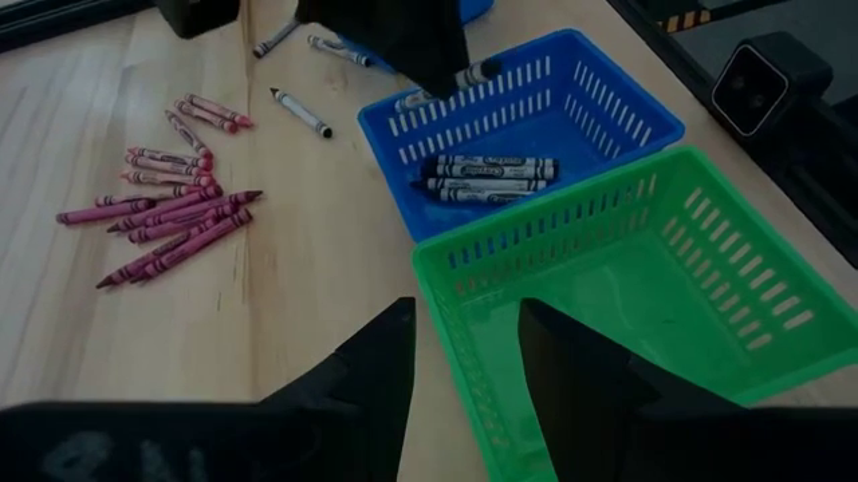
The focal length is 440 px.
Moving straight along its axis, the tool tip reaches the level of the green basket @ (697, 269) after 115 mm.
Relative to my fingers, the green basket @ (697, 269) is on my right.
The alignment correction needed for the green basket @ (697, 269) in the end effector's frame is 131 mm right and 35 mm down.
